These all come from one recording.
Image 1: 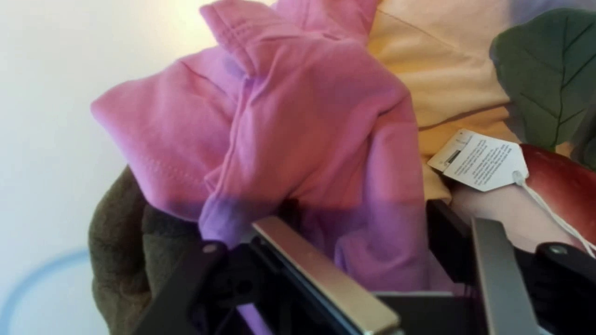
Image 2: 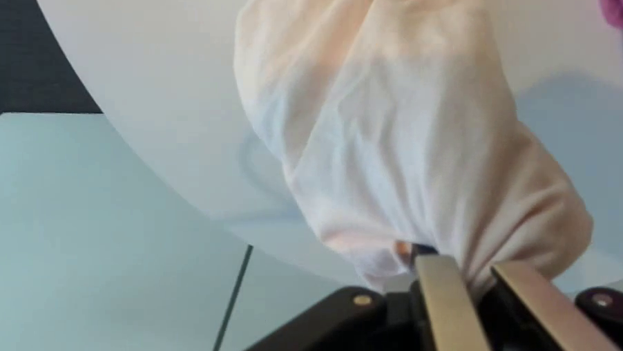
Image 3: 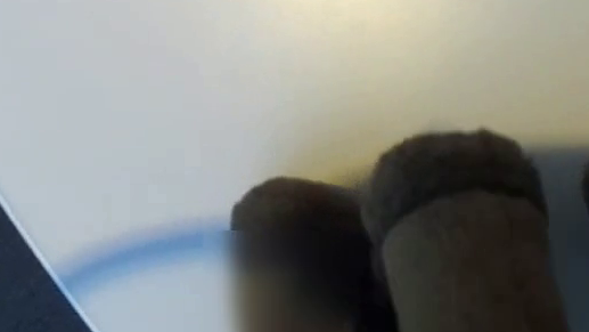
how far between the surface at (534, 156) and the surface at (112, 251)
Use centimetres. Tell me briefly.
I'd say 9.8 cm.
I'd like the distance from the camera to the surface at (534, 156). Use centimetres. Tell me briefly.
Around 17.0 cm.
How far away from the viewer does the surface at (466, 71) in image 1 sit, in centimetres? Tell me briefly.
Around 20.2 cm.
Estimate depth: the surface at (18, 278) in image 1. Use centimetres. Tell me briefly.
20.4 cm, roughly.
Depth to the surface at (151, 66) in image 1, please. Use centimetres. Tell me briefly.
Estimated at 19.3 cm.
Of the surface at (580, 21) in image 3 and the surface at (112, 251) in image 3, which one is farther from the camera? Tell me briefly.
My answer is the surface at (112, 251) in image 3.
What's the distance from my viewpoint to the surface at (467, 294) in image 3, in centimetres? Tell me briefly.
That's 13.1 cm.
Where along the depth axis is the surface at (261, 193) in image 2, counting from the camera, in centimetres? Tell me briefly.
That's 60.1 cm.
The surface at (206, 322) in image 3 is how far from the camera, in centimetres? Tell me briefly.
I'd estimate 19.5 cm.
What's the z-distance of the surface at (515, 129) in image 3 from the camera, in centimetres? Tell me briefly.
Roughly 17.0 cm from the viewpoint.
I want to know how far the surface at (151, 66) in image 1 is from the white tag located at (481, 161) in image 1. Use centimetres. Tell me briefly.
Straight line: 19.1 cm.
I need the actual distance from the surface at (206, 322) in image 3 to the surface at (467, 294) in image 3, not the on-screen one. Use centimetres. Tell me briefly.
roughly 8.1 cm
